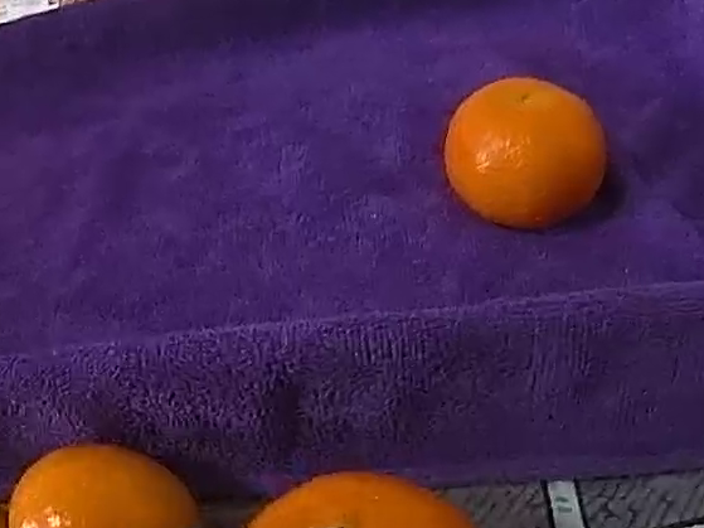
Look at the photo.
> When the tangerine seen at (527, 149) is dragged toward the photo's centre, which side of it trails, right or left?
right
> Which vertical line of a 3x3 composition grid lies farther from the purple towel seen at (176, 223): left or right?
right
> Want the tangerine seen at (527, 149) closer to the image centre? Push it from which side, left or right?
right
